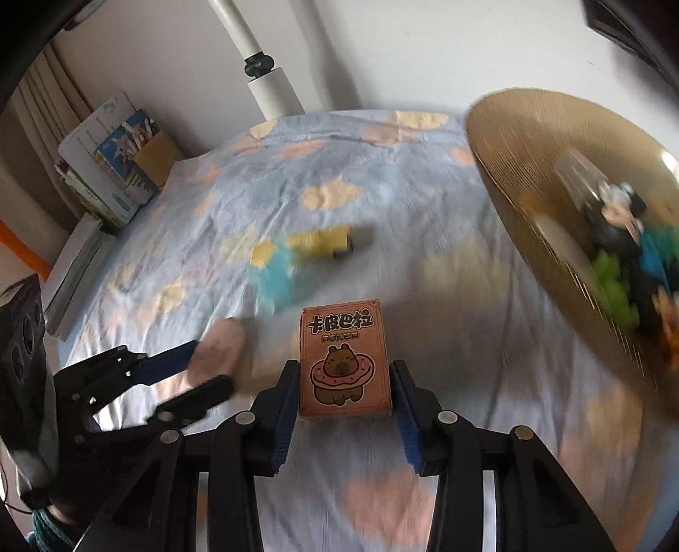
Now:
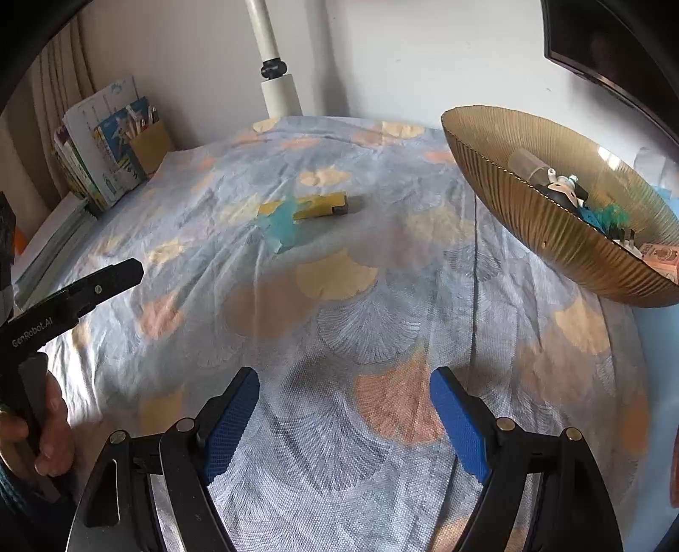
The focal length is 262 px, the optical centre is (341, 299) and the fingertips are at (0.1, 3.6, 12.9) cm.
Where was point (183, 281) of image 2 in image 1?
[186, 340]
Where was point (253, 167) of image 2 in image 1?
[251, 186]
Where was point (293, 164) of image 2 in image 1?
[293, 181]
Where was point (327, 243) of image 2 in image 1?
[329, 302]
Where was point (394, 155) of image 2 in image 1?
[413, 156]
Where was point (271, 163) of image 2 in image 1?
[269, 180]
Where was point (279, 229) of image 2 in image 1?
[271, 284]
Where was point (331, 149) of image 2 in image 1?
[337, 154]
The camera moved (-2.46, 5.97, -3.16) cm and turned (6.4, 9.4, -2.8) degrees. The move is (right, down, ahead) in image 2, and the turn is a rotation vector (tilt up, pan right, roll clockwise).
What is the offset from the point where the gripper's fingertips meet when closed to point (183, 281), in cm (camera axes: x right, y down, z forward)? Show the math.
Same point in image 1: (186, 340)
Lens distortion: too large to triangulate
Estimated depth ≈ 18.9 cm
Right of the camera ≈ -13.2 cm
Down from the camera ≈ -1.5 cm
Offset = (right, down, depth) - fingertips = (-13.2, -1.5, 18.9) - (0.1, 3.6, 12.9) = (-13.3, -5.1, 6.0) cm
Would closing now pinch that exact spot? no
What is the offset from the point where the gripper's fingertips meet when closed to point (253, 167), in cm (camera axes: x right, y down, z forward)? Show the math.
Same point in image 1: (251, 186)
Lens distortion: too large to triangulate
Estimated depth ≈ 27.0 cm
Right of the camera ≈ -10.5 cm
Down from the camera ≈ -15.7 cm
Offset = (right, down, depth) - fingertips = (-10.5, -15.7, 27.0) - (0.1, 3.6, 12.9) = (-10.6, -19.3, 14.1) cm
Would closing now pinch that exact spot? no
